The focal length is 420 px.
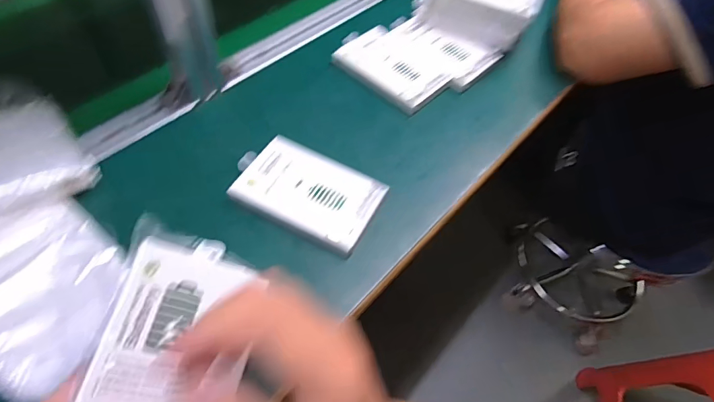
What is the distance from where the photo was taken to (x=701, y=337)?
126.5 centimetres

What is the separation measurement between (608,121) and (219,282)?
0.761 metres

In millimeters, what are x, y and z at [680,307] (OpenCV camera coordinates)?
(1001, 328, 1293)

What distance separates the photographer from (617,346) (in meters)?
1.217

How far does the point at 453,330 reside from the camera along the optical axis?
1016mm

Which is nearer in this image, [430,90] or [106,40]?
[430,90]

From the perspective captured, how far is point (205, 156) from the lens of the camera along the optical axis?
0.432 metres

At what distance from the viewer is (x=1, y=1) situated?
0.551 meters

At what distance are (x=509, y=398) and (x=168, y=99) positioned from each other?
3.433ft

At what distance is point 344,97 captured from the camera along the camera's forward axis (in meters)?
0.495

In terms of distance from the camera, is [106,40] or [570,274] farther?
[570,274]

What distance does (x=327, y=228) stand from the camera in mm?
386

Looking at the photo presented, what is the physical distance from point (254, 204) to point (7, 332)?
0.207 metres

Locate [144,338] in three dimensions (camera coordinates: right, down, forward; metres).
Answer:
(-0.111, 0.071, 0.218)

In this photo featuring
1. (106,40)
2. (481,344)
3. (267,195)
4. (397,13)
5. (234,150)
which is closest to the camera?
(267,195)

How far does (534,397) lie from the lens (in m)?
1.089

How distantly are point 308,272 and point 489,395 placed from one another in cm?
85.8

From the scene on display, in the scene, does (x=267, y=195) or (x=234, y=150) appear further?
(x=234, y=150)

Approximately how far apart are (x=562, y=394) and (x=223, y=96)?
1.085 meters

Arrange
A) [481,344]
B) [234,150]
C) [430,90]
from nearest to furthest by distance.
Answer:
[234,150] < [430,90] < [481,344]

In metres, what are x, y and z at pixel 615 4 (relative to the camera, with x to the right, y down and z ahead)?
(0.305, -0.232, 0.494)

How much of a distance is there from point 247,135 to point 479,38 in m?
0.328

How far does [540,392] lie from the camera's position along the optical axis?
3.609ft
